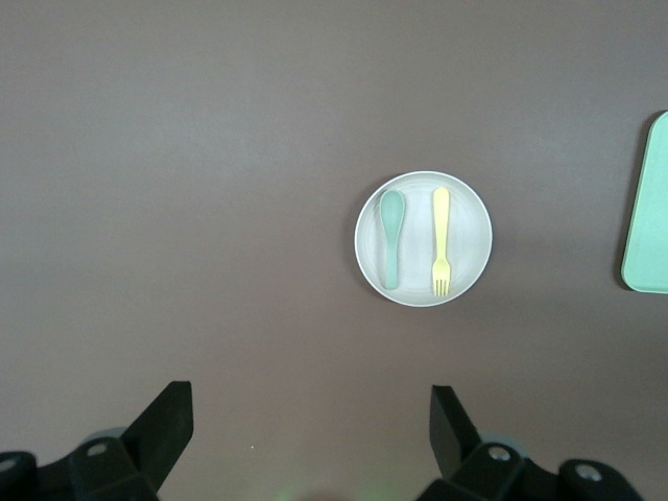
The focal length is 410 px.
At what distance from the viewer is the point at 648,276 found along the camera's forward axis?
60.7 centimetres

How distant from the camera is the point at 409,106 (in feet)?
1.91

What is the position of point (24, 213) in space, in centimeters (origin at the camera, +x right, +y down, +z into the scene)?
(-48.5, -6.4, 62.2)

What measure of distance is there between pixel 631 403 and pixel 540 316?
214 millimetres

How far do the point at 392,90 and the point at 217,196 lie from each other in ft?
0.99

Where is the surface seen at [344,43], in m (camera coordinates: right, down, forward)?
(0.011, -0.299, 0.568)

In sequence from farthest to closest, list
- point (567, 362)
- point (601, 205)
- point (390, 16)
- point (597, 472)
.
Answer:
1. point (567, 362)
2. point (601, 205)
3. point (390, 16)
4. point (597, 472)

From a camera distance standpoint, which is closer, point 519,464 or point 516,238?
point 519,464

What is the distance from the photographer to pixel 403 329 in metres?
0.64

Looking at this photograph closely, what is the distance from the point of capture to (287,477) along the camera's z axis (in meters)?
0.69

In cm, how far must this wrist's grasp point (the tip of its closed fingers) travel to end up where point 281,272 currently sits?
47.1

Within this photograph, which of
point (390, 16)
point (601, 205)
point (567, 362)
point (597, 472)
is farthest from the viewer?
point (567, 362)

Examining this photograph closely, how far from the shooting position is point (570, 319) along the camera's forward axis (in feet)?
2.06

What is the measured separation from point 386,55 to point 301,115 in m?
0.15

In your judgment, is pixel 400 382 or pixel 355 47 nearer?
pixel 355 47

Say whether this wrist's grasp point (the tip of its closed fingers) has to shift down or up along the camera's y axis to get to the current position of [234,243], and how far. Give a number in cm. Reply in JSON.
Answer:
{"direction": "up", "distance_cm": 8.0}

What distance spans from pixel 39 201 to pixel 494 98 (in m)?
0.70

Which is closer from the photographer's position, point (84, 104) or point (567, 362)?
point (84, 104)

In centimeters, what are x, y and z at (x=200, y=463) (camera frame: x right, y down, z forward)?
(-23.4, 35.9, 68.9)

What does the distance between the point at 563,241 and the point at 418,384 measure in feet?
1.03

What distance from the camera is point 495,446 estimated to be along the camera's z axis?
0.11 metres

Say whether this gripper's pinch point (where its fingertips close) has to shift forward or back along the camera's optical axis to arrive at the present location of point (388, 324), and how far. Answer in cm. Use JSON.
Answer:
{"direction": "forward", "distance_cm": 47.3}

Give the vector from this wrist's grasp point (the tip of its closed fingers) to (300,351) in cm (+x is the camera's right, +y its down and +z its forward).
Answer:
(-4.9, 9.2, 48.5)

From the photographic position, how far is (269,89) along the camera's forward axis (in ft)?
1.91

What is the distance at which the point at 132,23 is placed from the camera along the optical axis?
0.57 m

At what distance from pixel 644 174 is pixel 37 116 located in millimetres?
897

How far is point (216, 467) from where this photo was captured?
689 millimetres
